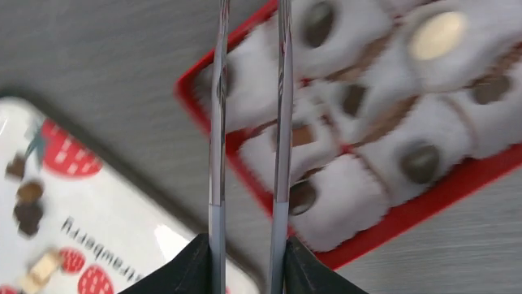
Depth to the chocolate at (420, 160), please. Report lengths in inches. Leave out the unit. 11.8
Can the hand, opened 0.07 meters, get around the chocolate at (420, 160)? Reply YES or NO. YES
